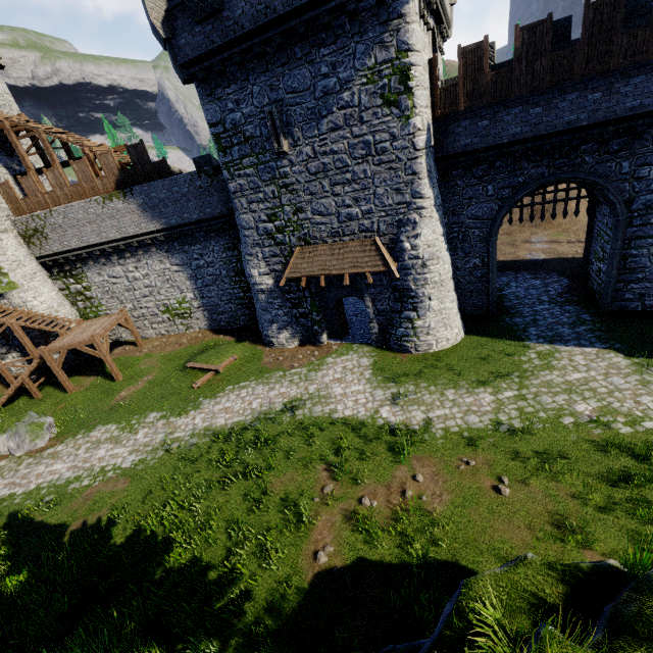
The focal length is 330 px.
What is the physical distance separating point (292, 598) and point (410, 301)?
11959 millimetres

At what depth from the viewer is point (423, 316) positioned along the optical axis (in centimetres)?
1559

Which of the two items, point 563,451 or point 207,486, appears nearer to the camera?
point 563,451

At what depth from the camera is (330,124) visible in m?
13.6

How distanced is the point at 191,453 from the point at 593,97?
68.7 feet

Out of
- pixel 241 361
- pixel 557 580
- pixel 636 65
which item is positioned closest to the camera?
pixel 557 580

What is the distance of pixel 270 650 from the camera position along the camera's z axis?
7.35 m

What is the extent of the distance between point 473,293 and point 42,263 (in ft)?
94.1

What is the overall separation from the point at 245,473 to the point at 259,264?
35.9ft

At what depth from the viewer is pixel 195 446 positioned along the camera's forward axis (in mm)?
13844

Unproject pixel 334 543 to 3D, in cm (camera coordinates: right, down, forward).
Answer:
(21, 604, 910)

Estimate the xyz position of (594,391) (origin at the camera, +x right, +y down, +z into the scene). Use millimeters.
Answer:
(9703, 2347, 11828)

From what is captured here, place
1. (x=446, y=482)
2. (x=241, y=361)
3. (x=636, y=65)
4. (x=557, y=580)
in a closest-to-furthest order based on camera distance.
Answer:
(x=557, y=580)
(x=446, y=482)
(x=636, y=65)
(x=241, y=361)

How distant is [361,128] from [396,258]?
5564mm

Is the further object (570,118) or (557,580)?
(570,118)

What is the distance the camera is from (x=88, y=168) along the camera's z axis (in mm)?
19625

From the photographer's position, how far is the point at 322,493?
10.6 m

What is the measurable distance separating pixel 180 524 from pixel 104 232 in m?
18.6

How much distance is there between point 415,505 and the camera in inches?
376

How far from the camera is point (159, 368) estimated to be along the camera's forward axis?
20859 millimetres

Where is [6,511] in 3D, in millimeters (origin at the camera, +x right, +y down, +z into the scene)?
(-12613, 7303, 12875)

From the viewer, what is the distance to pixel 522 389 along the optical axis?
12672mm

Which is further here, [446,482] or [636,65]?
[636,65]
